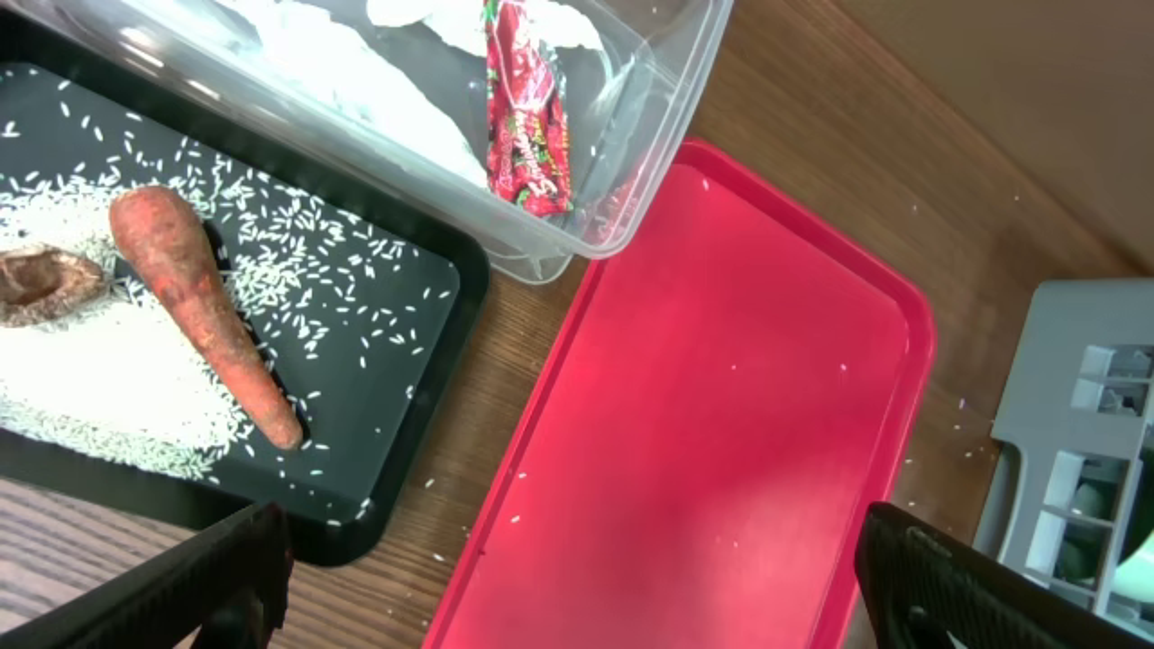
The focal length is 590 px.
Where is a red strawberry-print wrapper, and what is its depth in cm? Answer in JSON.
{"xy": [527, 163], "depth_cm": 35.7}
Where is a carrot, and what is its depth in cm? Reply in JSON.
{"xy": [157, 231], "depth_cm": 27.1}
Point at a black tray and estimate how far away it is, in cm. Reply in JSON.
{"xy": [370, 420], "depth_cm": 33.4}
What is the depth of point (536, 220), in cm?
26.5
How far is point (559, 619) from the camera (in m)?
0.372
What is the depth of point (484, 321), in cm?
36.3
